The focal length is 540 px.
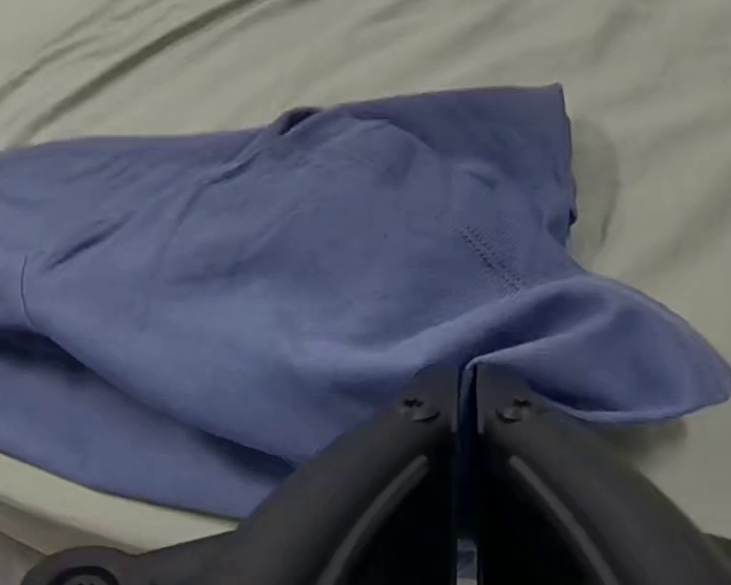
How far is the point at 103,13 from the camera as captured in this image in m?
0.438

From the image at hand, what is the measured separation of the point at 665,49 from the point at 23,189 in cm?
36.1

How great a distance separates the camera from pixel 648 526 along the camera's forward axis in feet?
0.217

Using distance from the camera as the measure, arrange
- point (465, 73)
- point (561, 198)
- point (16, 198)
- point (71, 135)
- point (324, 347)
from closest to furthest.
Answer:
point (324, 347)
point (561, 198)
point (465, 73)
point (16, 198)
point (71, 135)

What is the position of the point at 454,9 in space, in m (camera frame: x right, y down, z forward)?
(0.048, -0.162, 0.278)

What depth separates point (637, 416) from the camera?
0.123 m

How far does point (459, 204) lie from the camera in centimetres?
16.9

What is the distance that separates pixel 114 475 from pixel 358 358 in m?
0.115

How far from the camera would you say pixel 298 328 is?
0.497 ft

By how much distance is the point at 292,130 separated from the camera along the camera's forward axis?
0.694 ft

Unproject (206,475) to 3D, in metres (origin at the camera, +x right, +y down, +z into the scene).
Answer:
(-0.051, 0.060, 0.167)

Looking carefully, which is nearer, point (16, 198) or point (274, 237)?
point (274, 237)

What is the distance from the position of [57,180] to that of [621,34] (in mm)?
314

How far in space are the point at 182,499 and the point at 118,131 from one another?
23.2 cm

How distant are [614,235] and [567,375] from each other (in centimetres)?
8.0

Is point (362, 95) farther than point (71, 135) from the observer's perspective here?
No

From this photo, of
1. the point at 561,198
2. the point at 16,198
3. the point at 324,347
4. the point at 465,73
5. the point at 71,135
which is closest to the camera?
the point at 324,347

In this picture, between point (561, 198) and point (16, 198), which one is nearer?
point (561, 198)

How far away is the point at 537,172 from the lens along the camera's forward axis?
0.180 meters

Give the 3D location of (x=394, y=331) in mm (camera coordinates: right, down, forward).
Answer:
(7, 10, 144)

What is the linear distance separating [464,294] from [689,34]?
0.650 feet

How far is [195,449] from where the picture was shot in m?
0.171

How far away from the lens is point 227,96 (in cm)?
29.1
